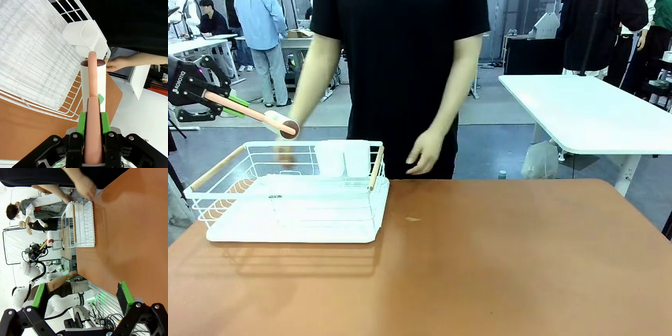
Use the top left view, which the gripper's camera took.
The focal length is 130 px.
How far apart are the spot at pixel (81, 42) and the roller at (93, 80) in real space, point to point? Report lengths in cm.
24 centimetres

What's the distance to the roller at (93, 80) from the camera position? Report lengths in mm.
163 millimetres

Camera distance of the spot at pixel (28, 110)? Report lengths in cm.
42 centimetres

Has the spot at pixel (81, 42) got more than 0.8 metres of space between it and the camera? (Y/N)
N

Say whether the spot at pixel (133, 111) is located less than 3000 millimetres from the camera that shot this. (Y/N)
Y

